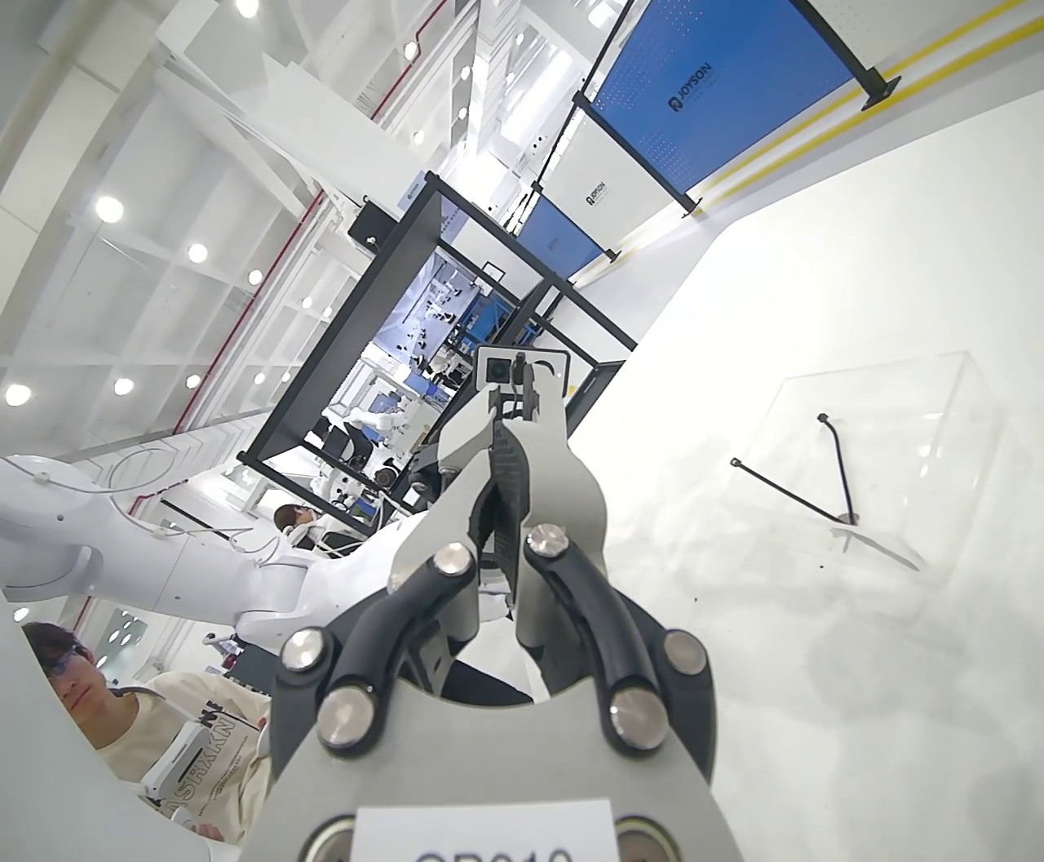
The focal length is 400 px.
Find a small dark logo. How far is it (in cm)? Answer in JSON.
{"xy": [697, 82], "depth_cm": 155.4}
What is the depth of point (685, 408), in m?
0.389
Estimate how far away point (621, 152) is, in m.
2.117
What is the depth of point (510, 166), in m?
4.518
